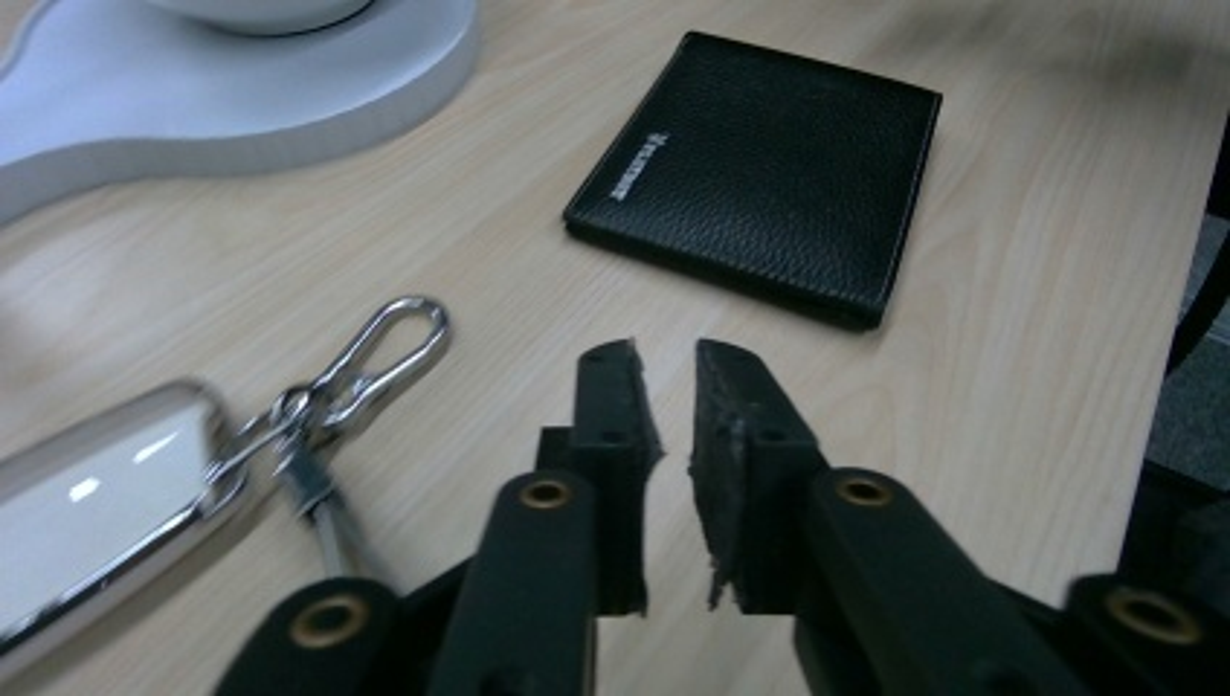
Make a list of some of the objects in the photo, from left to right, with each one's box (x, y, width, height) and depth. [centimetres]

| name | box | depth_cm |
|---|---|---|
| silver metal keychain | [0, 296, 450, 386] | 12.9 |
| white tray | [0, 0, 479, 223] | 21.5 |
| black leather wallet | [563, 32, 377, 299] | 20.5 |

